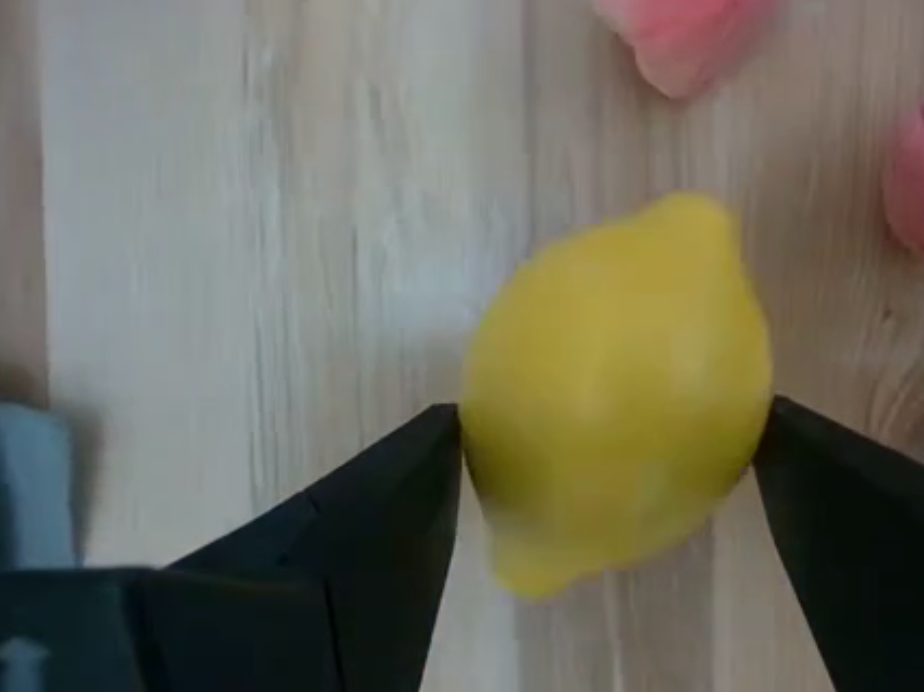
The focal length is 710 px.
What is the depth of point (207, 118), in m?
0.14
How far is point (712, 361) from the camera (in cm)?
9.4
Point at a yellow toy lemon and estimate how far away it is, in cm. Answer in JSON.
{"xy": [619, 393], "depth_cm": 9.0}
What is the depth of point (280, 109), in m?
0.13
